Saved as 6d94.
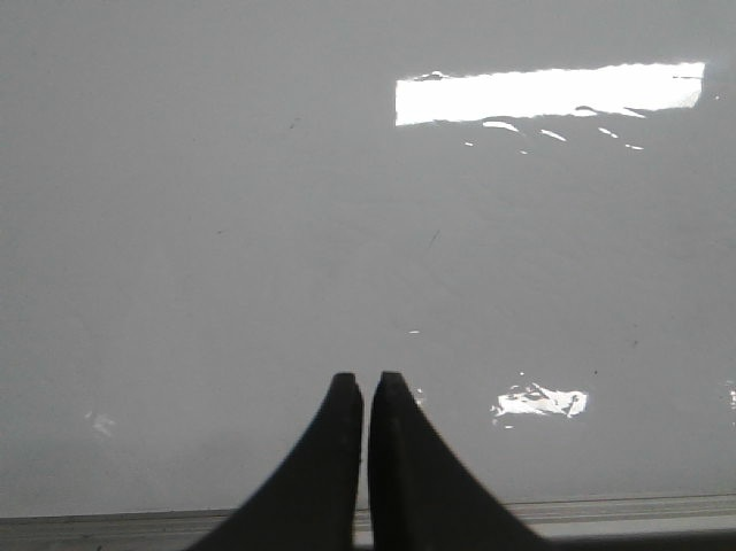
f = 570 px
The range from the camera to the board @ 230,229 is 285 mm.
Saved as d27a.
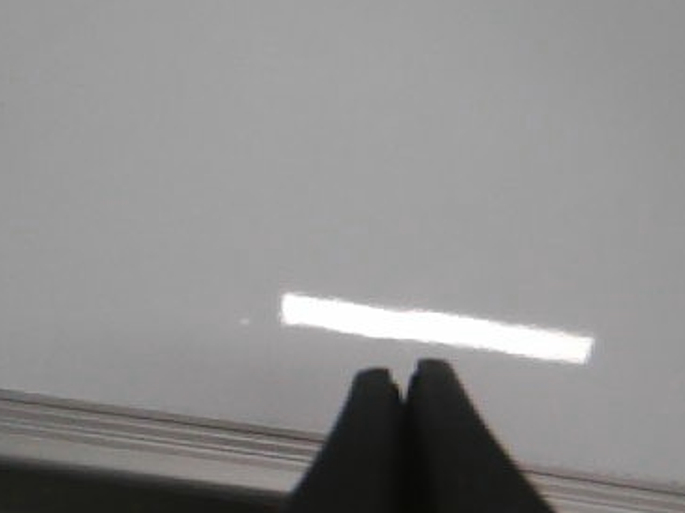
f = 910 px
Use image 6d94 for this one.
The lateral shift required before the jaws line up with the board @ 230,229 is 67 mm to the left.
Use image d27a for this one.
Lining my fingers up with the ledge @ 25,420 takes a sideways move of 105 mm to the left.
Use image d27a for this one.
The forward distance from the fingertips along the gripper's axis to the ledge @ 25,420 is 121 mm.
